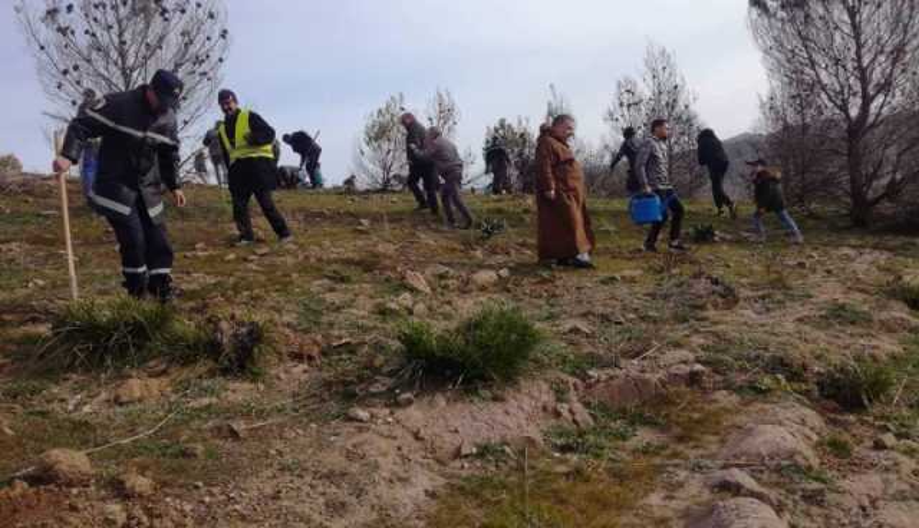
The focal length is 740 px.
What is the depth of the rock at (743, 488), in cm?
299.6
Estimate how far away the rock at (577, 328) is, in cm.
503.9
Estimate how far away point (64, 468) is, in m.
2.871
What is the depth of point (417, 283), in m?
6.219
